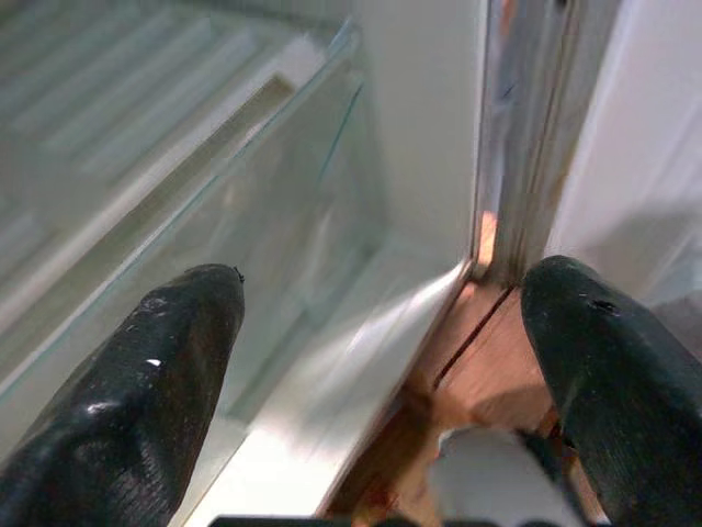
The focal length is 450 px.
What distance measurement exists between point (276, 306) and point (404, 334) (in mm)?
113

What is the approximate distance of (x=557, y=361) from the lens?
0.281 ft

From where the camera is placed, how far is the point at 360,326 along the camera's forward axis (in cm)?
39.0

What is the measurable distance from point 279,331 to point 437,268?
6.05 inches

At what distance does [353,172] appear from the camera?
0.353 meters

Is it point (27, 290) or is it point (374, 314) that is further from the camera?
point (374, 314)

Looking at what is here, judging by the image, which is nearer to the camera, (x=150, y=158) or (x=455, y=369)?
(x=150, y=158)

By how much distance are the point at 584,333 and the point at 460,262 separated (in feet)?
1.106

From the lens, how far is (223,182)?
9.06 inches

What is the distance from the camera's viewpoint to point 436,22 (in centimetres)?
23.9

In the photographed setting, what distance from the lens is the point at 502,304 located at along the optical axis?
437 mm

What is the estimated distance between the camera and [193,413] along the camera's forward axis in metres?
0.075

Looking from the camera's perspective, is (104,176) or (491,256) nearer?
(104,176)

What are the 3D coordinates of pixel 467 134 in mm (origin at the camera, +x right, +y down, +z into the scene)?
(75, -88, 295)

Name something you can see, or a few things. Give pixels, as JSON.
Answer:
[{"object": "glass shelf", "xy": [219, 231]}]

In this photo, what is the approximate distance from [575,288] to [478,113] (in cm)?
22.1

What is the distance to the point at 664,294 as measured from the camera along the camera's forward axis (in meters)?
0.295

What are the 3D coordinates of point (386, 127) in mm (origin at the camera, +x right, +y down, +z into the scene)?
(23, -103, 331)
